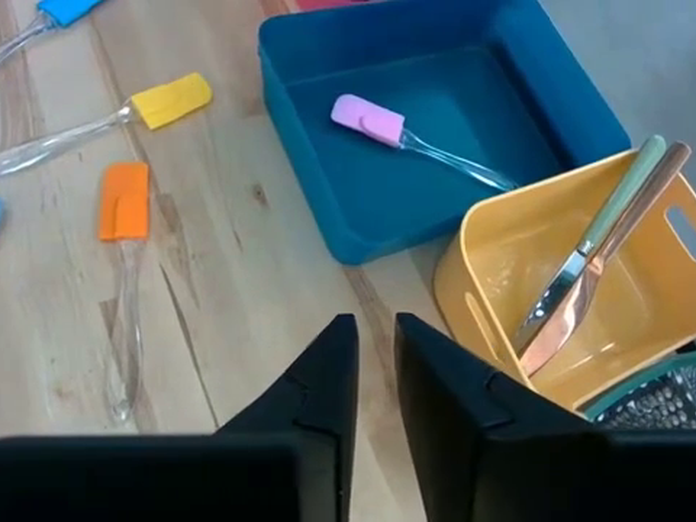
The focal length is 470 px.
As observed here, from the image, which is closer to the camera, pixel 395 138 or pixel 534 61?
pixel 395 138

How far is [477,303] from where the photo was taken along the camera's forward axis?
0.961 ft

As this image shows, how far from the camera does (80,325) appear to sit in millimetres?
295

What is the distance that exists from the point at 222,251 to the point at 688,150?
34.9 centimetres

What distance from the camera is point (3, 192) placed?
1.025 feet

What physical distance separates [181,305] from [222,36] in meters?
0.238

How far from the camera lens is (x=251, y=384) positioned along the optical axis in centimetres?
30.8

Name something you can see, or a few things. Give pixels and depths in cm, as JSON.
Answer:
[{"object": "orange tray", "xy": [689, 290], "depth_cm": 36.3}, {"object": "knife", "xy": [596, 261], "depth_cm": 34.6}, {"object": "pink-headed spatula", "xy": [370, 122], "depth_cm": 38.7}]

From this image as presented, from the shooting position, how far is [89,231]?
317mm

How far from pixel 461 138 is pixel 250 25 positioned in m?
0.212

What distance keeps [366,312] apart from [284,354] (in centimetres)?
6.6

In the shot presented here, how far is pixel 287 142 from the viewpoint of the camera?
0.357 meters

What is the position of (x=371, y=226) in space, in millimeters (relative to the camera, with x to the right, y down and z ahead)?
(18, -27, 368)

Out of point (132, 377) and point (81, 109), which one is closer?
point (132, 377)

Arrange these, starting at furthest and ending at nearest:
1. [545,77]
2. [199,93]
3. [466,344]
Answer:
[545,77] → [199,93] → [466,344]

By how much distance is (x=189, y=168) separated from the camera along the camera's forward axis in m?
0.350

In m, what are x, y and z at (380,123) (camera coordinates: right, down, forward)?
(0.027, -0.113, 0.389)

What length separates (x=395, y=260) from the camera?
0.363 metres
